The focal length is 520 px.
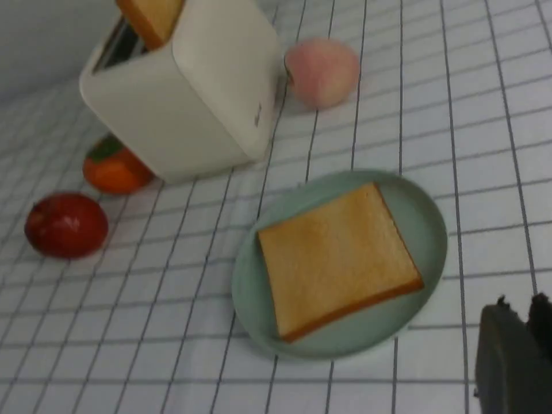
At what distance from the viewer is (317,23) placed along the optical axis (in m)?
0.690

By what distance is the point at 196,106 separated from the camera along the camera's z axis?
1.558 ft

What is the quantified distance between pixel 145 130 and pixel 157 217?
12.9 cm

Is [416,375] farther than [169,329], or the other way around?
[169,329]

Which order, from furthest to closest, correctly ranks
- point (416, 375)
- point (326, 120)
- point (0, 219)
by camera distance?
point (0, 219)
point (326, 120)
point (416, 375)

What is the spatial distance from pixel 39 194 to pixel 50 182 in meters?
0.022

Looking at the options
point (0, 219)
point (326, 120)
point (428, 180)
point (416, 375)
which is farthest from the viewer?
point (0, 219)

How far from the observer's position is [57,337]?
0.561 metres

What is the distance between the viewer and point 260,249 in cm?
47.2

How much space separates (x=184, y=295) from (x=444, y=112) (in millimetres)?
300

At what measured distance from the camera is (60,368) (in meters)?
0.528

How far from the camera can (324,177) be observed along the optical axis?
0.488 meters

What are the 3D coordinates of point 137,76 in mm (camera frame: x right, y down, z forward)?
(-120, -113, 468)

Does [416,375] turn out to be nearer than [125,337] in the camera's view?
Yes

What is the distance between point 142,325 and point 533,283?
1.144 feet

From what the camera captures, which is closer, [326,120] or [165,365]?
[165,365]

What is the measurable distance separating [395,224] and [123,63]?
11.03 inches

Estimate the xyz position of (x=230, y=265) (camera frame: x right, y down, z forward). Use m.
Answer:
(-0.043, 0.056, 0.497)

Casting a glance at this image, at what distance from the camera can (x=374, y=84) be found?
56.0 cm

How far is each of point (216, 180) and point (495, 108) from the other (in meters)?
0.301

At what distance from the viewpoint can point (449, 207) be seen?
41.9 centimetres

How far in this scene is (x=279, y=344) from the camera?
0.408 metres

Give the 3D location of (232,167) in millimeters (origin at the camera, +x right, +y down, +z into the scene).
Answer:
(-49, -45, 593)
